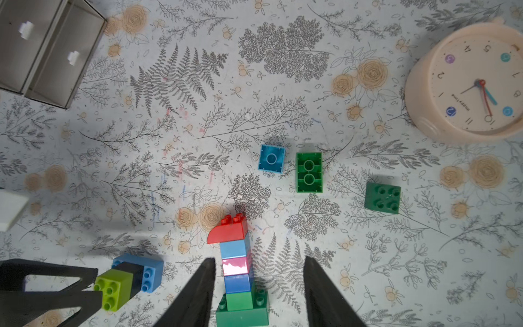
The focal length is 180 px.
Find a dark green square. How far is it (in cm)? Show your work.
Pixel: (383, 196)
Edge pixels: (380, 211), (384, 184)
Apparent size = √((384 - 380)² + (211 - 184)²) = 27 px
True size ≈ 3.1 cm
Distance from the camera = focal length × true size / apparent size = 180 × 3.1 / 27 = 20.7 cm
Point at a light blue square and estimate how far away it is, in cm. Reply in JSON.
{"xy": [271, 158], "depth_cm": 23.8}
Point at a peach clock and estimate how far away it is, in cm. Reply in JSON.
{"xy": [470, 82], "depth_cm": 21.1}
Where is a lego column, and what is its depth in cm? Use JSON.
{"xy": [237, 271], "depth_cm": 22.4}
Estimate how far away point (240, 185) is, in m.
0.261
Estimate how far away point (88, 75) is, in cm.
29.3
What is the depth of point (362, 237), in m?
0.242
